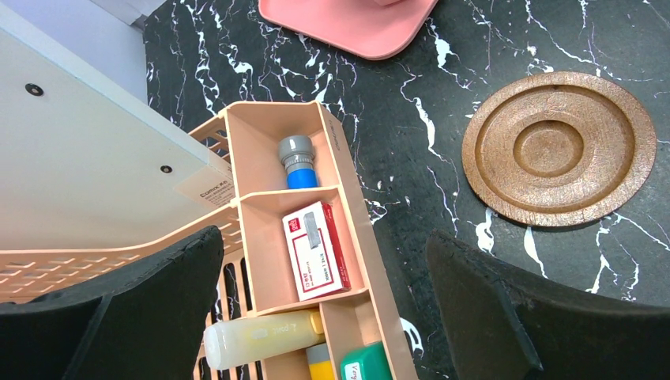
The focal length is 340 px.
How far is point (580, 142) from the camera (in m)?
0.222
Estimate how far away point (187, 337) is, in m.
0.112
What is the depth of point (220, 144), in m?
0.312
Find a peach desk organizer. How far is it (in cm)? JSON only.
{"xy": [359, 312], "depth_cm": 26.0}
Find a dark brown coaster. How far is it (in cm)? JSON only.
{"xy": [559, 138], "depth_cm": 22.9}
